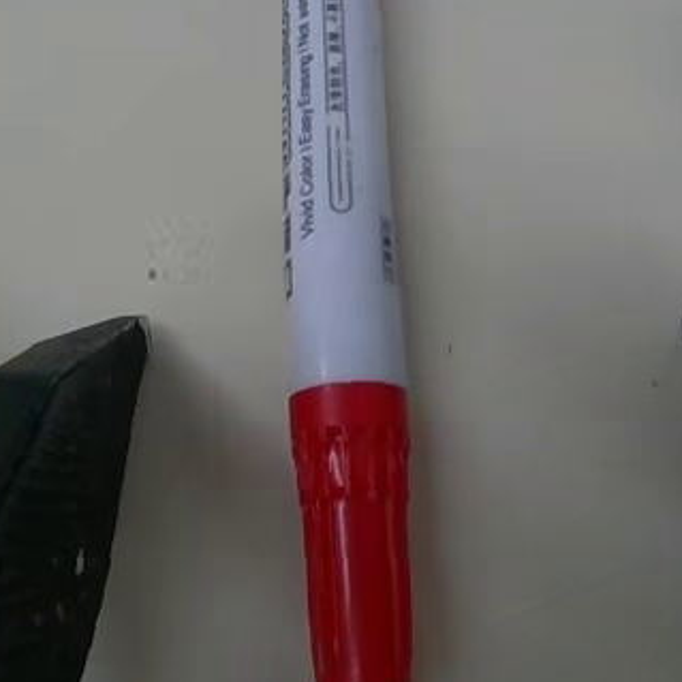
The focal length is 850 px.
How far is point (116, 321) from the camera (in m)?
0.102
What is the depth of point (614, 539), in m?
0.096
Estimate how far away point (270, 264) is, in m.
0.112
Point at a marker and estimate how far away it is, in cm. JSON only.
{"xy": [347, 400], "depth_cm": 9.4}
